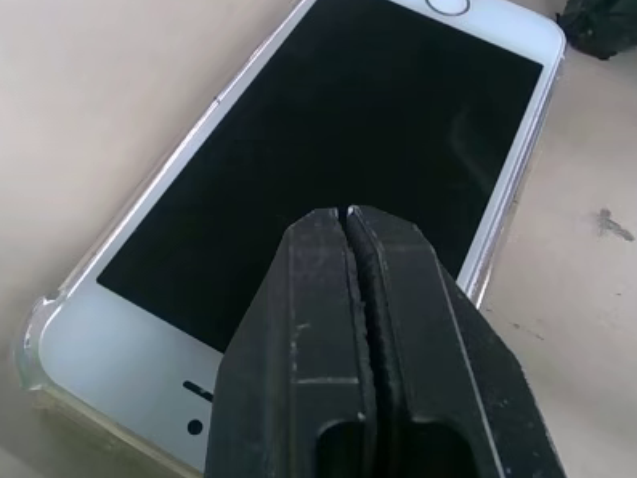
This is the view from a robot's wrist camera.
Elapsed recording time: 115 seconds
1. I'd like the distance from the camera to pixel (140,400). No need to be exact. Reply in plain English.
In camera coordinates, pixel (140,400) has a depth of 9 cm.
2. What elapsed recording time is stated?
115 seconds
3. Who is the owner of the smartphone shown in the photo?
The owner of the smartphone cannot be determined from the photo.
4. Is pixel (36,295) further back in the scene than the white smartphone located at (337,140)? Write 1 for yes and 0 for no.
0
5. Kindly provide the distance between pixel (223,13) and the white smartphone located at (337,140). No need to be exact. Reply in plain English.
distance from pixel (223,13) to the white smartphone located at (337,140) is roughly 5 cm
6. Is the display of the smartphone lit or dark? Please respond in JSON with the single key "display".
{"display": "dark"}
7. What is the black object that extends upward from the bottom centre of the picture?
It is a gripper, with its two jaws pointing into the scene.
